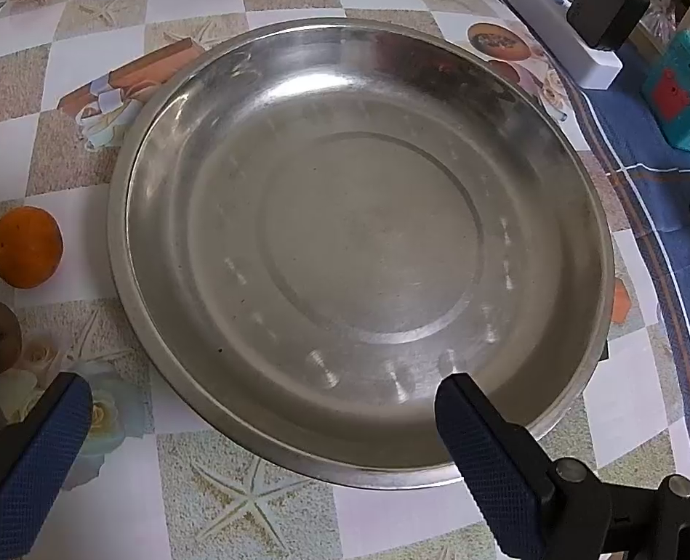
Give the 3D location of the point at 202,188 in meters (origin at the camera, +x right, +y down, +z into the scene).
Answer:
(-0.066, -0.043, 0.198)

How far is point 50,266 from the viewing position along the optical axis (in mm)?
159

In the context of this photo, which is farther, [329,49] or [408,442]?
[329,49]

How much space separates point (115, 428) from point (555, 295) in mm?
209

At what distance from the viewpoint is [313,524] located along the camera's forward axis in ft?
0.515

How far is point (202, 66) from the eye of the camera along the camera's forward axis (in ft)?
0.630

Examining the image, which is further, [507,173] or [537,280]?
[507,173]

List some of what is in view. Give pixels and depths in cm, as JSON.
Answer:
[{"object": "steel bowl", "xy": [575, 220], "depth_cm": 21.1}]

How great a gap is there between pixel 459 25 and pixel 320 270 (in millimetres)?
217

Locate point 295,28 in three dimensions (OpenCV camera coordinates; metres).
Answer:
(-0.022, -0.135, 0.212)

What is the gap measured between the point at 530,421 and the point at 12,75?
13.38 inches

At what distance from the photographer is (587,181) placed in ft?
0.685

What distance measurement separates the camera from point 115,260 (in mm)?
148

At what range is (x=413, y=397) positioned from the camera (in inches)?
7.26

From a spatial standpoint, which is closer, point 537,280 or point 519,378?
point 519,378

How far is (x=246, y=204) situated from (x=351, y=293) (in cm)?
6.4

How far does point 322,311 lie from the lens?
19.1 cm

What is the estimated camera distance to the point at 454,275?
0.691 feet
